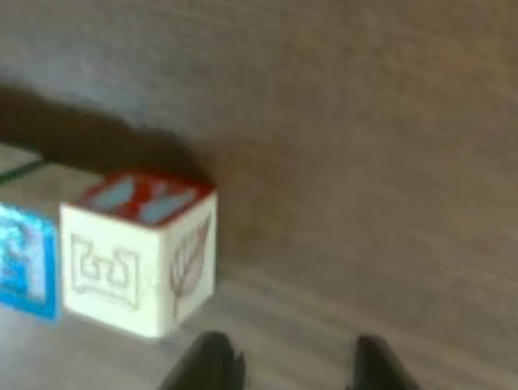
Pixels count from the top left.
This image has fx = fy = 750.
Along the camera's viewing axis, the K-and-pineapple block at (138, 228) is 0.18 meters out.
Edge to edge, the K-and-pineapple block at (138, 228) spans 0.04 meters.
